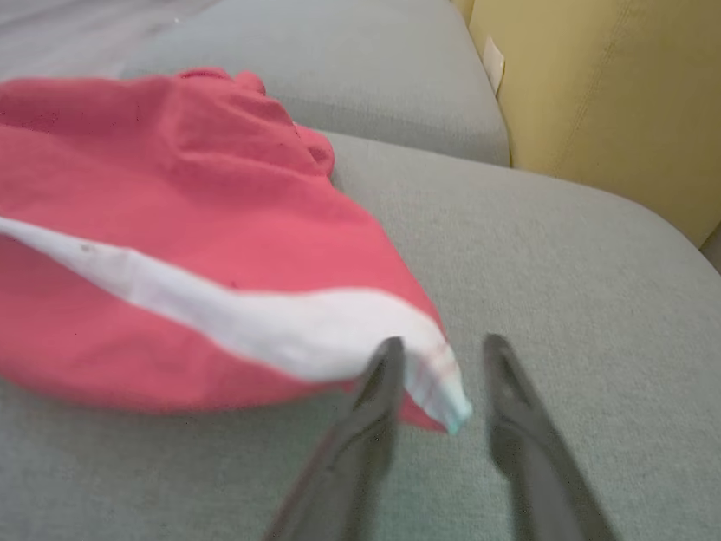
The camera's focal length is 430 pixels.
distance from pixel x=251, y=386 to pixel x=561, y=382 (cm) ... 16.5
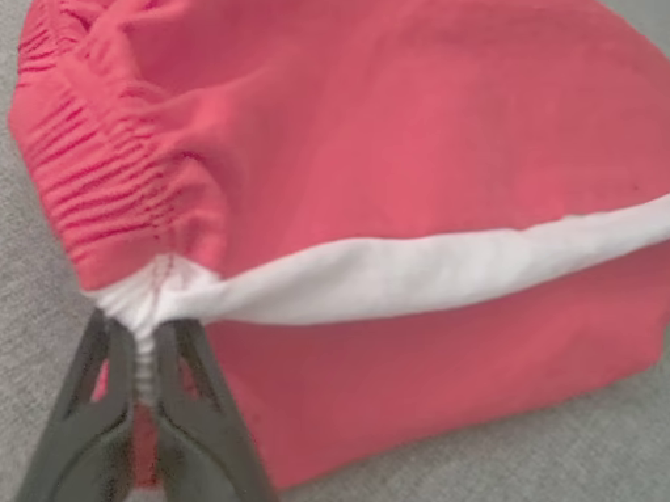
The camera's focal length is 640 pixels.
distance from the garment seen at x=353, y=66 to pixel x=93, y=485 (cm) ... 15.0
